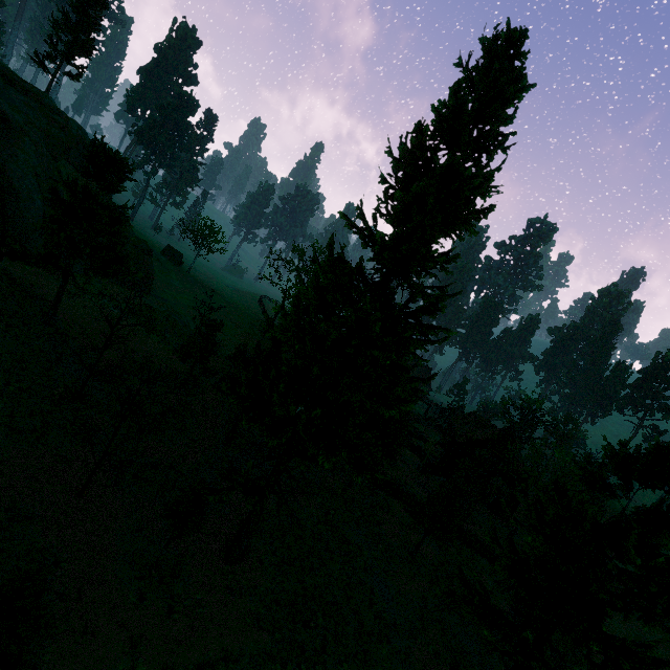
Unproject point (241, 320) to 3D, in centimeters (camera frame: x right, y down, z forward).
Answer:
(-1467, -221, 5244)

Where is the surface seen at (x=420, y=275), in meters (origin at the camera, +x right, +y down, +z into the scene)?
(3.22, -2.23, 12.64)

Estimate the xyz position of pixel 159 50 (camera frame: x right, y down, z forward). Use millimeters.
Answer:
(-37000, -59974, 70688)

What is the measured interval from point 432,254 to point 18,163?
33.1 m

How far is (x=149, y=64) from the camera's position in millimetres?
70250

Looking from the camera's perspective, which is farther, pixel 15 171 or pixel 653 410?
pixel 653 410

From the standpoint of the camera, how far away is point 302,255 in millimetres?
47688

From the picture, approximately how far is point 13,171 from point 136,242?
10721 millimetres

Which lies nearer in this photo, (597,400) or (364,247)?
(364,247)

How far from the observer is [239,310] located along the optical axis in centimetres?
5844

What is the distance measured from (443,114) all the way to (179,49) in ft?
300

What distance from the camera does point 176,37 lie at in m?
72.4

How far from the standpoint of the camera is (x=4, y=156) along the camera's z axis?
1003 inches

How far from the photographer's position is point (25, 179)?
1027 inches

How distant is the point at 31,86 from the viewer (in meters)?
33.5

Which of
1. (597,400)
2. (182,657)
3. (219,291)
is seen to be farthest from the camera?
(597,400)

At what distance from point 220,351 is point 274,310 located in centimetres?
1689

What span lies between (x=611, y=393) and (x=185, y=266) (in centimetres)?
9672

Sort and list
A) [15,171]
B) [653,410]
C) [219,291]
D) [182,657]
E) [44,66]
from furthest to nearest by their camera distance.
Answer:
[653,410] > [219,291] > [44,66] > [15,171] > [182,657]

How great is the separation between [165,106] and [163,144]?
40.1 feet

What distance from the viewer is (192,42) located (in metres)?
75.2

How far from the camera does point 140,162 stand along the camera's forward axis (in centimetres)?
7131

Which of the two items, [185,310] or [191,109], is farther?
[191,109]
